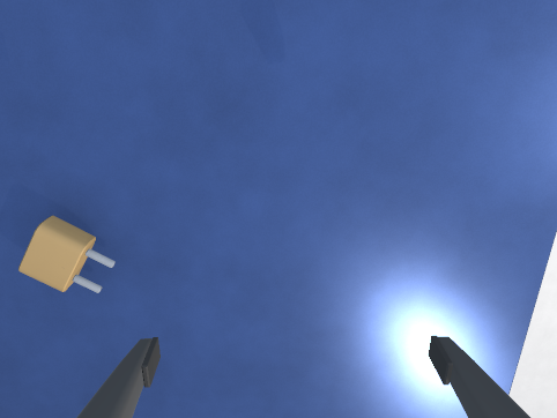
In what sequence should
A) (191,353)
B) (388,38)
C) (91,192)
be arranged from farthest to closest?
1. (191,353)
2. (91,192)
3. (388,38)

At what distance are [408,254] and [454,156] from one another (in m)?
0.062

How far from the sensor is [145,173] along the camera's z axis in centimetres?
23.4

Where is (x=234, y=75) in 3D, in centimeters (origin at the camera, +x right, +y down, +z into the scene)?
(-2.3, -6.8, 21.8)

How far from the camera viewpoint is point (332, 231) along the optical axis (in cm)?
24.7

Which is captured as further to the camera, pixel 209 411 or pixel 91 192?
pixel 209 411

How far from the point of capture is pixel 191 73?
218 millimetres

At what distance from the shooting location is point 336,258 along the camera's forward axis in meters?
0.253

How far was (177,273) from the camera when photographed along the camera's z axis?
0.255m

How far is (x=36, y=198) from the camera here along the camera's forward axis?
0.238 meters

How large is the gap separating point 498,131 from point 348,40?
0.310 feet

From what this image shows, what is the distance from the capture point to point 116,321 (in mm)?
265

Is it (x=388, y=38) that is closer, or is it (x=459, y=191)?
(x=388, y=38)

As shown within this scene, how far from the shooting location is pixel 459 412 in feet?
0.960

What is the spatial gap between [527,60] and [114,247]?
0.246 meters

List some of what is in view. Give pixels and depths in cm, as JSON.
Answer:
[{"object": "plug", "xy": [60, 255], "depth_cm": 22.8}]

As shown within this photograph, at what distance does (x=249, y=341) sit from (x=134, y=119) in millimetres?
152

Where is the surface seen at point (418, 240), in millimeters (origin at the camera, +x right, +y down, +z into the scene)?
(82, 19, 250)
